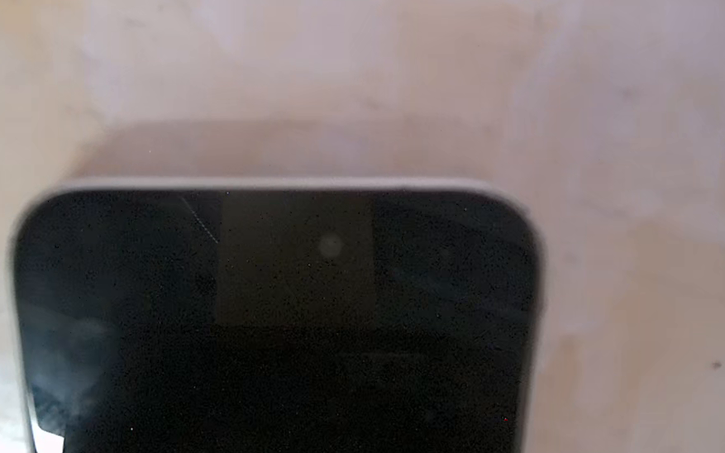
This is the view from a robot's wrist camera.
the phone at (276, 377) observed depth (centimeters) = 7
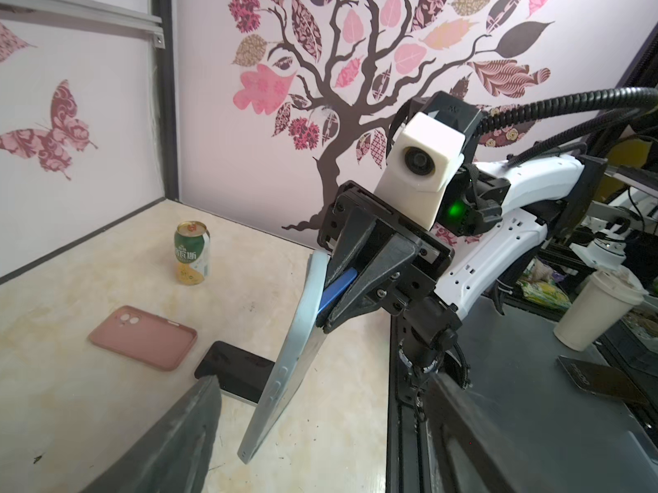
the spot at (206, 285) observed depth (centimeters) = 59
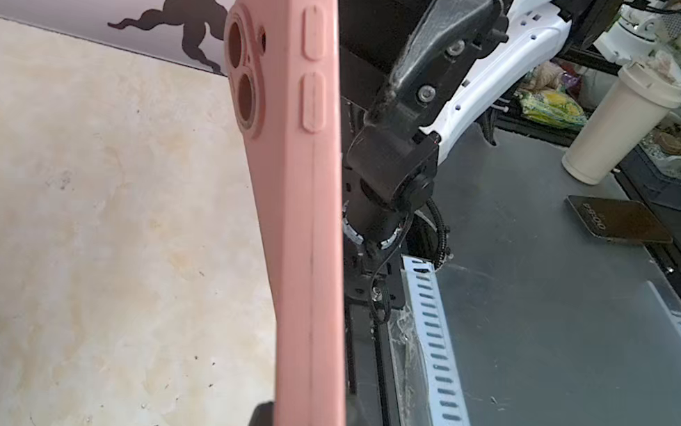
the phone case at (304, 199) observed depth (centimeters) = 8
